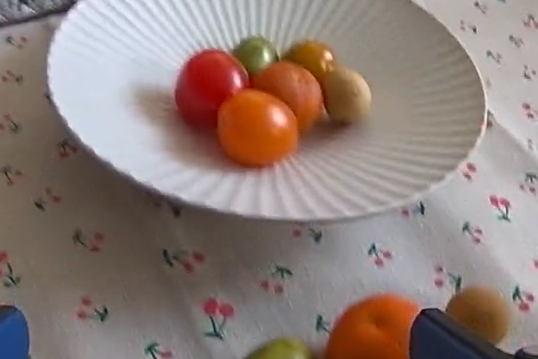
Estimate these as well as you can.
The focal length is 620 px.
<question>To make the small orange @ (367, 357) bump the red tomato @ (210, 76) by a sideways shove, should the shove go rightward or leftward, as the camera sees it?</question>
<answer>leftward</answer>
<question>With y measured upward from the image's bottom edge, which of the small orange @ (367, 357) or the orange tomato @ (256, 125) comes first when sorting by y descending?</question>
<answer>the orange tomato</answer>
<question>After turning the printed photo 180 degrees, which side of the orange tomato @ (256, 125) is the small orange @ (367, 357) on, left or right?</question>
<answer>left</answer>
